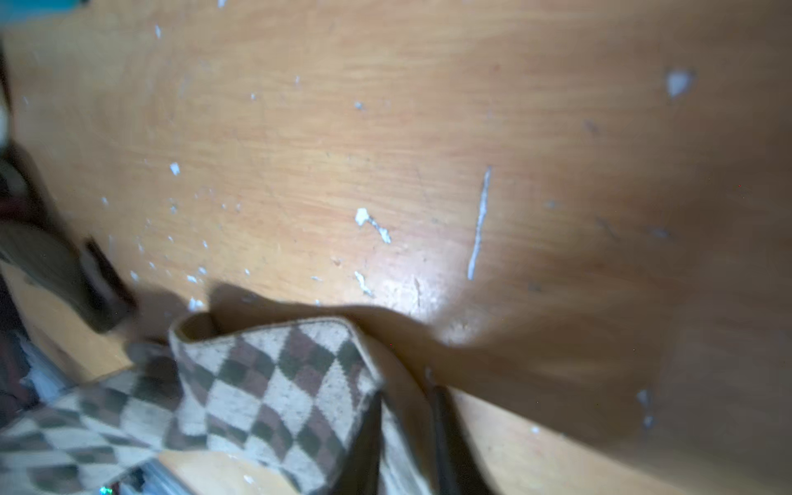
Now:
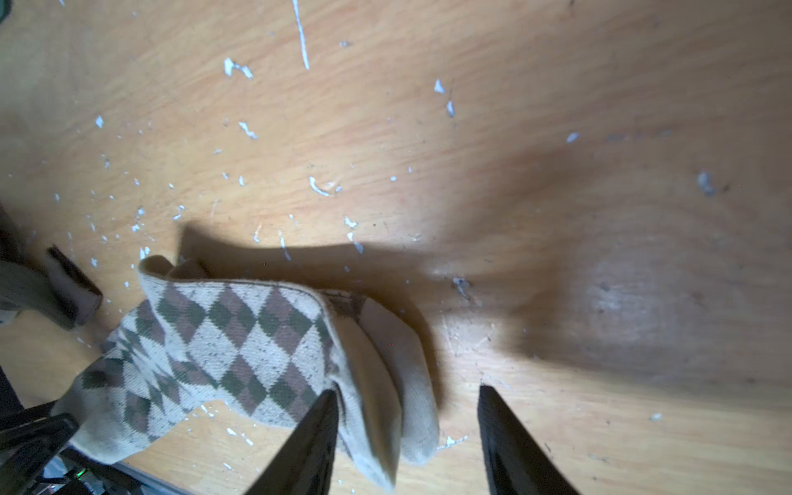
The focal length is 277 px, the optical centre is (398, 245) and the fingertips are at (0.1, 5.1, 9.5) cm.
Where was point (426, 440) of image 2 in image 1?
out of view
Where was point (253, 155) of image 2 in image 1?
[359, 305]
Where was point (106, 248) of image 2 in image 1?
[151, 274]
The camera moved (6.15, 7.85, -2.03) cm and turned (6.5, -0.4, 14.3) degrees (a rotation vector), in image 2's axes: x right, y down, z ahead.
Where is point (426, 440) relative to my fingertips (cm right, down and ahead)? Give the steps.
In image 1: out of view, so can't triangulate
Depth: about 12.1 cm
Right of the camera: about 1.2 cm
Down from the camera: about 7.9 cm
From the fingertips = (right, down, depth) - fingertips = (1.2, 7.9, 12.1) - (0.1, 5.1, 9.5) = (1.1, 2.8, 2.6) cm
Between the fingers? no
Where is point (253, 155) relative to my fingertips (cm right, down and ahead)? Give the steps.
In image 1: (359, 305)
Lens distortion: small
Without the rotation = (359, 305) rotated by (-6.5, 0.4, -14.3) degrees = (380, 346)
Disparity in y = 346 - 155 = 191 px
Pixels from centre = 346 - 245 = 101 px
Depth = (focal length * move down - pixels from centre * move ahead) / disparity = (277 * 7.85 - 101 * (-2.03)) / 191 = (2174.45 - (-205.03)) / 191 = 2379.48 / 191 = 12.5 cm
Right of the camera: about -6.6 cm
Down from the camera: about -3.8 cm
From the fingertips = (right, down, depth) - fingertips = (-6.6, -3.8, 12.5) - (0.1, 5.1, 9.5) = (-6.7, -8.9, 3.0) cm
Between the fingers? no
